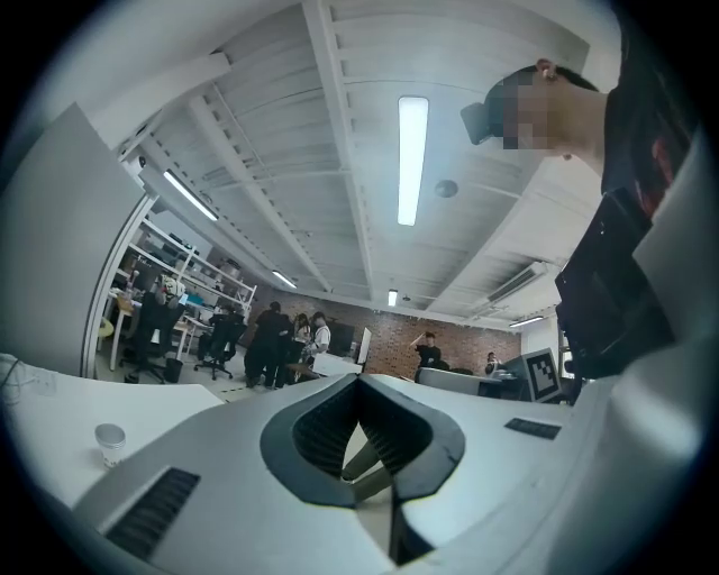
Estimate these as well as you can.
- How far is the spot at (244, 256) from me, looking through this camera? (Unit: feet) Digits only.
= 13.4
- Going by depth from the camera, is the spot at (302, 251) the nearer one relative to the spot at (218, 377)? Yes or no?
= no
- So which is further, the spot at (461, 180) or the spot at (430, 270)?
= spot at (430, 270)
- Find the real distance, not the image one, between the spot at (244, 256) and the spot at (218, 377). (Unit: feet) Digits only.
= 10.2
